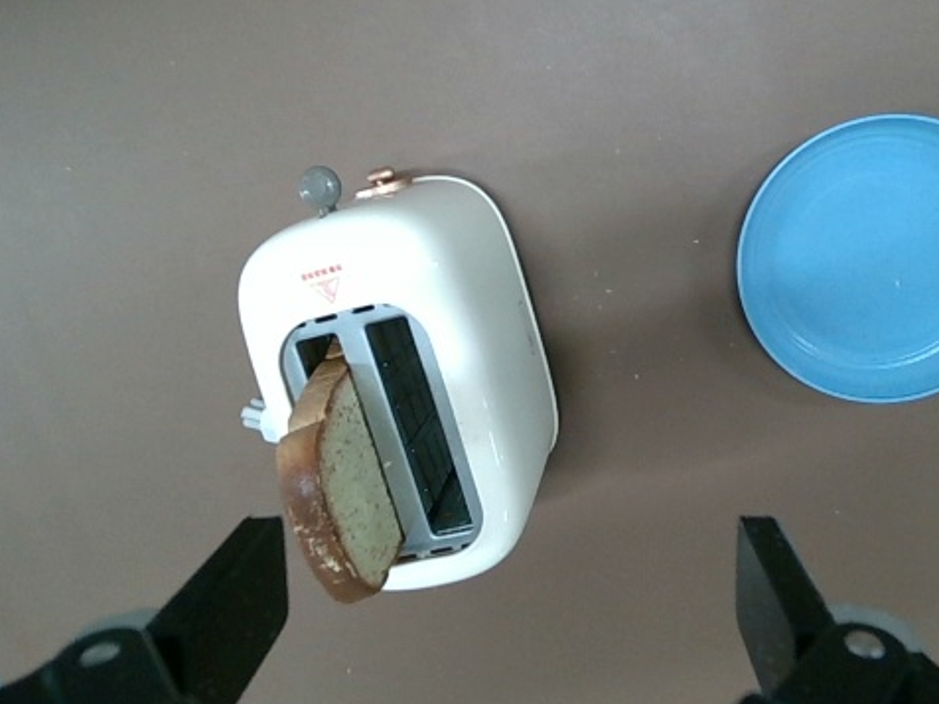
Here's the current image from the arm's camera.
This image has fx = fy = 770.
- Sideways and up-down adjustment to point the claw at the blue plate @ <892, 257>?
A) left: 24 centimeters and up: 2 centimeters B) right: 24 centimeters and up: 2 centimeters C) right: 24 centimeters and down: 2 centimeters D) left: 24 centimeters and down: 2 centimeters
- B
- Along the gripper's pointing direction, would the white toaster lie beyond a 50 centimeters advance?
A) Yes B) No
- B
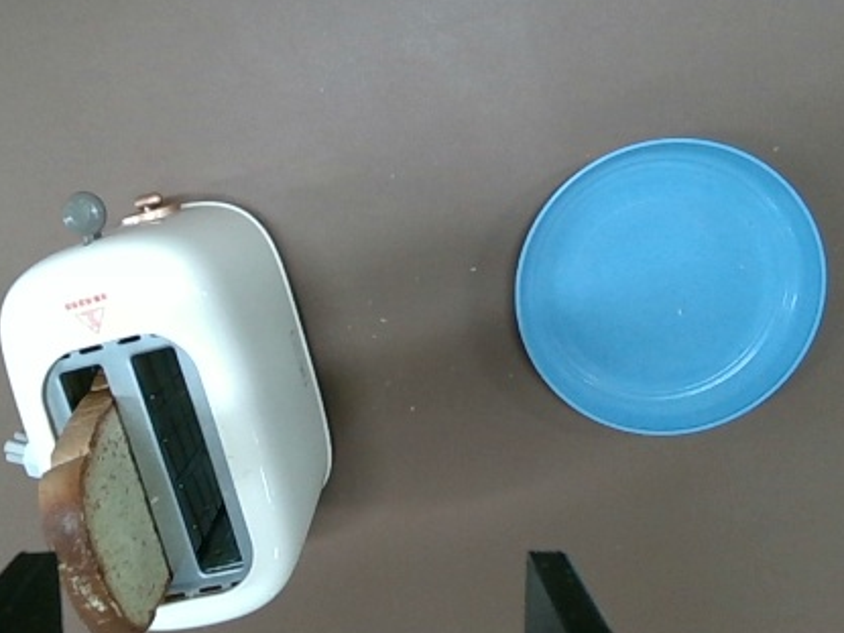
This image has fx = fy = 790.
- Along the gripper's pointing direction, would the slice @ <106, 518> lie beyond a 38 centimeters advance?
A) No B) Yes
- A
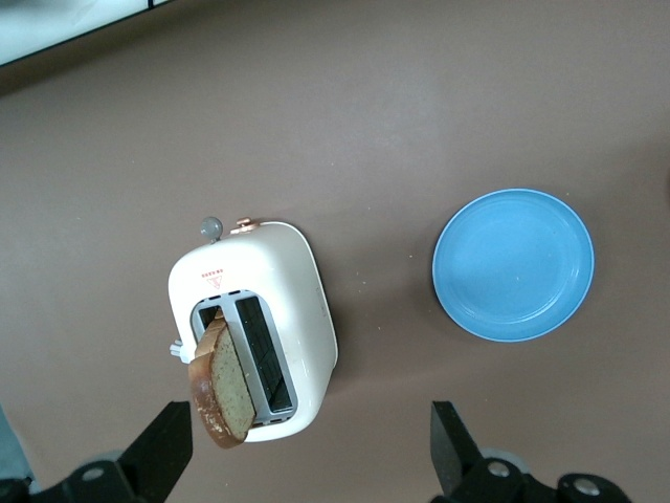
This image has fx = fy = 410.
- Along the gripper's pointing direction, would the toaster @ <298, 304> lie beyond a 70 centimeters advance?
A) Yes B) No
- B
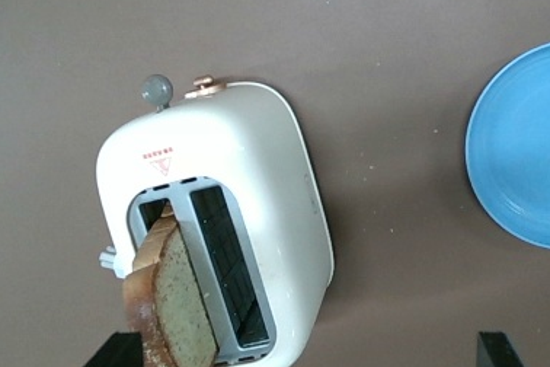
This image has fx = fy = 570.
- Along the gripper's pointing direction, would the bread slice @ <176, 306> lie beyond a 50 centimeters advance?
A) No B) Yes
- A
